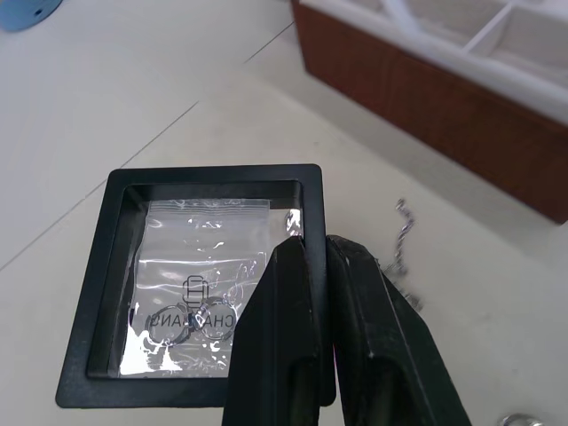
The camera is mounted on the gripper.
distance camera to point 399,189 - 0.188 m
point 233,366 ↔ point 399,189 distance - 0.151 m
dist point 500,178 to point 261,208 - 0.124 m
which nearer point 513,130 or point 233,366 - point 233,366
